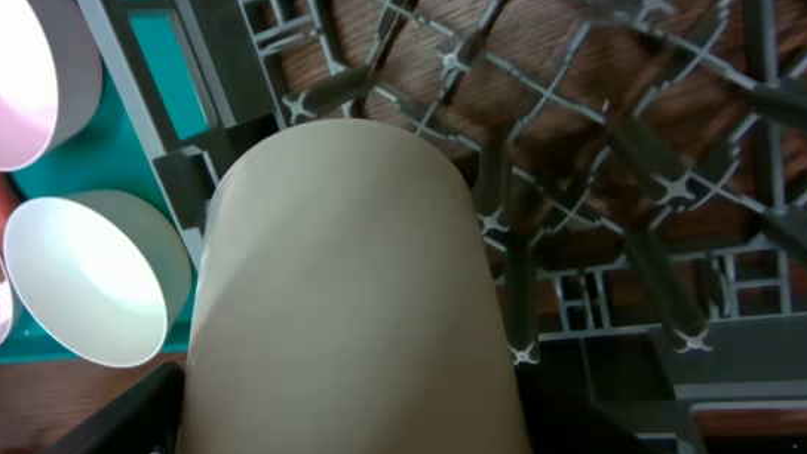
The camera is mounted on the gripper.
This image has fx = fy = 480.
Suppose two grippers wait at opposite side edges of the image. Which one, right or left, has the longer reach to the teal tray at (97,162)?
Answer: Right
After a horizontal flip of this frame, like a selfie preview, where would the white bowl at (94,248) appear: right or left?
Answer: Right
